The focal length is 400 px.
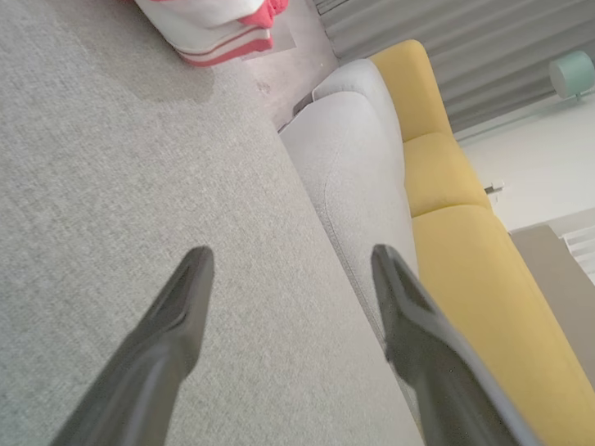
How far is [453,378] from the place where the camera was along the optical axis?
0.068 meters

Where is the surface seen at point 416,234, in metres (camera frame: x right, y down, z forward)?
(0.480, 0.047, 1.618)

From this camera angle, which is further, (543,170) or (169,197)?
(543,170)

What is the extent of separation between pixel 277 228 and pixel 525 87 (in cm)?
386.1

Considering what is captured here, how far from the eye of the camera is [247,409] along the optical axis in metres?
0.210

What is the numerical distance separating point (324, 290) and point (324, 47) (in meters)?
3.090

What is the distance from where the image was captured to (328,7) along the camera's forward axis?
342.1 centimetres

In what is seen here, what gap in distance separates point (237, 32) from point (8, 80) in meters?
0.139

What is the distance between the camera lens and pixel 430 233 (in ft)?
5.203

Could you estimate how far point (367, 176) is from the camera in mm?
886

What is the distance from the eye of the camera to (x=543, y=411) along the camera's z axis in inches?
31.03

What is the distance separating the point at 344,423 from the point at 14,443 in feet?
0.788

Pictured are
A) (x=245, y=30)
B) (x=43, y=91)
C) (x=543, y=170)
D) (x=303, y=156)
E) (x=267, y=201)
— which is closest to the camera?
(x=43, y=91)

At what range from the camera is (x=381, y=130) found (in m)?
1.452

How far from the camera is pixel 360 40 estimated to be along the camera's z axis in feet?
11.444

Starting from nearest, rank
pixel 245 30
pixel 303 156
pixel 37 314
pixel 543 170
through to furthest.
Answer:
pixel 37 314 < pixel 245 30 < pixel 303 156 < pixel 543 170

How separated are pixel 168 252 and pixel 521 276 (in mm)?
1258

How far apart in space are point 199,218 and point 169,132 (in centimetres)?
5.2

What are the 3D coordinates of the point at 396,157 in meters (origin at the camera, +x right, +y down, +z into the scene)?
(0.392, -0.258, 1.583)

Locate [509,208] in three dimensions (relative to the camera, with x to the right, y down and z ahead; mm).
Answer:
(1129, -78, 2129)

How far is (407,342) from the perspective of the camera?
81 millimetres

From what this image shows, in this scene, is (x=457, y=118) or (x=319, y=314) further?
(x=457, y=118)

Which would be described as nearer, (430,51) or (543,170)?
(543,170)
